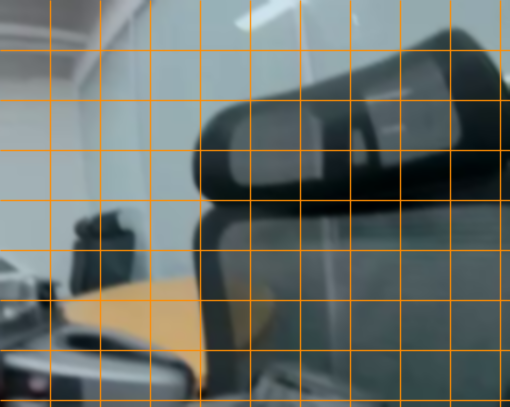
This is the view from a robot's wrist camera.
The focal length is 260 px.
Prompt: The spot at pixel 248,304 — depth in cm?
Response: 39.3

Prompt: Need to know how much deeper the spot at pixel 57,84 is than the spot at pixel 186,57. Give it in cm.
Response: 90.8

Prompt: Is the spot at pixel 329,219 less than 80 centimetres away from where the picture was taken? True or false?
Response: true

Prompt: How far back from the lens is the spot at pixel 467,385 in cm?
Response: 18.0

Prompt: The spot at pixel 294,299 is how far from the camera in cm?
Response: 34.5

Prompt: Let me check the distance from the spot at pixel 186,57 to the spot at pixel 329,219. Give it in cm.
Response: 119.6

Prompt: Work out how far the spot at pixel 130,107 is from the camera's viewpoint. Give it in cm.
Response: 153.6

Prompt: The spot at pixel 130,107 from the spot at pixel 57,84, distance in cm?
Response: 129.8

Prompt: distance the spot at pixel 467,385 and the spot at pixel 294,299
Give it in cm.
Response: 24.0

